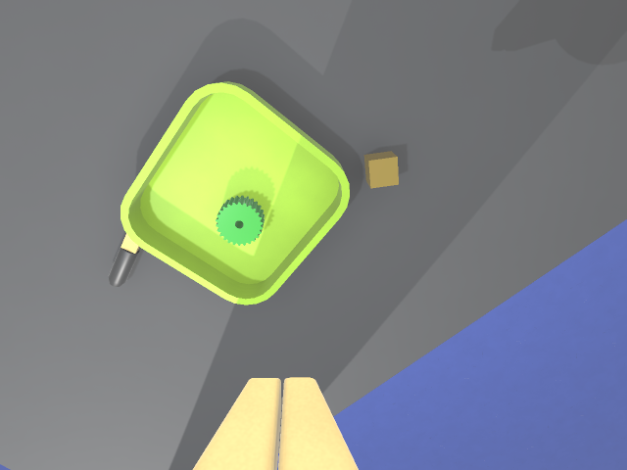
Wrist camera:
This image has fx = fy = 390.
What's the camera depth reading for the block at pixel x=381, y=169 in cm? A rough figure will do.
31 cm from the camera.

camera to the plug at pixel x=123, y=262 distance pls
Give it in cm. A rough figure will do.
I'd say 34 cm.

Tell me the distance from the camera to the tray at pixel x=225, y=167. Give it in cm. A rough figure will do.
About 32 cm from the camera.

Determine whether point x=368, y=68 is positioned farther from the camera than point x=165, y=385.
No.

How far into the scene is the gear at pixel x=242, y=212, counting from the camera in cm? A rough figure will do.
It's 32 cm away.

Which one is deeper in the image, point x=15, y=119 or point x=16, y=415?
Point x=16, y=415, it's more distant.

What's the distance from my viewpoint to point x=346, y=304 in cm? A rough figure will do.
It's 38 cm away.

